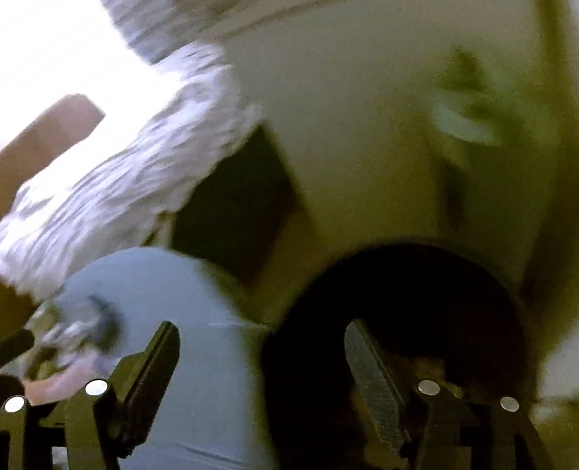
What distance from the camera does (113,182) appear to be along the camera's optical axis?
114.0cm

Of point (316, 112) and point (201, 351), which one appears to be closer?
point (201, 351)

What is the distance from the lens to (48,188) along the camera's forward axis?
5.102 ft

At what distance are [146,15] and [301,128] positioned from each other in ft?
6.000

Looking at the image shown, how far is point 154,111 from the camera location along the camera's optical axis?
1.620 m

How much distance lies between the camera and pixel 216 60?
52.25 inches

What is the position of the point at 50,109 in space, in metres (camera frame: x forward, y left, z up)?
(1.851, 2.014, 1.145)

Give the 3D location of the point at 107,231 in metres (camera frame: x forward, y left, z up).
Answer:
(0.633, 0.433, 0.015)

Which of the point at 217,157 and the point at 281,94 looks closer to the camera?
the point at 281,94

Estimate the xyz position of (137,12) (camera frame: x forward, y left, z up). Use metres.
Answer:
(1.459, 0.969, 1.548)

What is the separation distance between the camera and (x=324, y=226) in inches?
31.30

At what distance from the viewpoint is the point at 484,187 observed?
30.0cm

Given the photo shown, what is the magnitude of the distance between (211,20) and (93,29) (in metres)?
1.104

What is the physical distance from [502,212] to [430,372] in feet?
0.851

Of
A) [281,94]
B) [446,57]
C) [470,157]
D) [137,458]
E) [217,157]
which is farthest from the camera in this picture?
[217,157]

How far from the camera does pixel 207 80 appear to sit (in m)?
1.234

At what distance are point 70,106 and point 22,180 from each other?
0.811 meters

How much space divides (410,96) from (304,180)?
0.318 m

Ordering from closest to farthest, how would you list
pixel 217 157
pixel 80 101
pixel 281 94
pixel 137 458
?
pixel 137 458, pixel 281 94, pixel 217 157, pixel 80 101

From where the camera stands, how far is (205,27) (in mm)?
1506

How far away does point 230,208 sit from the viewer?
887 millimetres

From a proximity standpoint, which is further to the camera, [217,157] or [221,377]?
[217,157]

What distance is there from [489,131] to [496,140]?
0.014 meters
